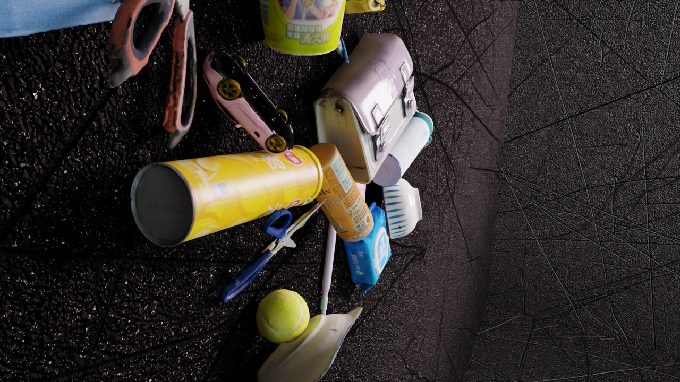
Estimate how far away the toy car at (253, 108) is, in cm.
47.5
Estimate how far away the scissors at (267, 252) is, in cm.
55.0
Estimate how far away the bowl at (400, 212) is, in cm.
91.2
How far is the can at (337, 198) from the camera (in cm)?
66.8
